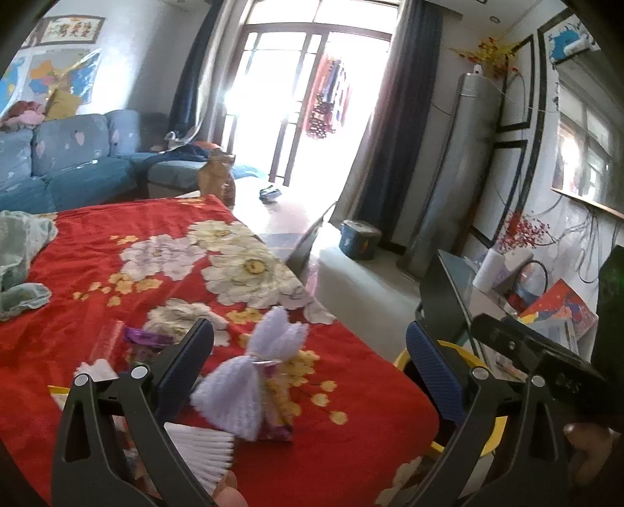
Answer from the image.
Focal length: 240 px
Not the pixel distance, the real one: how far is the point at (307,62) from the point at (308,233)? roughly 2.12 m
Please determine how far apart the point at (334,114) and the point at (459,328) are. roughly 2.60 m
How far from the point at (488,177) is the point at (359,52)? roughly 1.99 m
